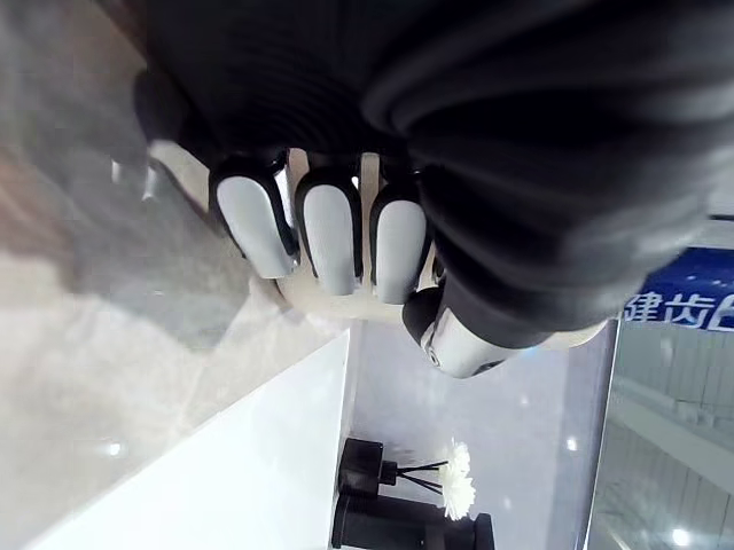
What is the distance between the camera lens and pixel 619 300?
5.7 cm

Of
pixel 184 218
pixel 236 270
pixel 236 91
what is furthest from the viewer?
pixel 236 270

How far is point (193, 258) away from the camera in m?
0.097

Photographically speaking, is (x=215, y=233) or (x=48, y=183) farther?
(x=215, y=233)

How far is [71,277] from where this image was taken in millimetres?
63

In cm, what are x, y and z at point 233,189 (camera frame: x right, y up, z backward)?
(-3.6, 2.4, -8.4)

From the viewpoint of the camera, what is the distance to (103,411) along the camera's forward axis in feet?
0.239

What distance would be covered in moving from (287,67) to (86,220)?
0.048m

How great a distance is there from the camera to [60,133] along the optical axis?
0.191 feet

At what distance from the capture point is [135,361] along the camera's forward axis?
0.265 ft

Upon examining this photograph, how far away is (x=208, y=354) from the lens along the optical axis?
0.109m

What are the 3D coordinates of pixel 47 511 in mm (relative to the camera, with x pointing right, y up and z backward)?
(-61, -41, -62)

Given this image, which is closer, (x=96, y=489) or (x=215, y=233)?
(x=96, y=489)

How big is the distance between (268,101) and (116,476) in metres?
0.089

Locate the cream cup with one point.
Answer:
(333,300)

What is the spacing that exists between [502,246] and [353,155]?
0.148 ft

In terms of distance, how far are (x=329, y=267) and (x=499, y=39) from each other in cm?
7.4

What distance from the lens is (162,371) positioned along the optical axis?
8.9cm
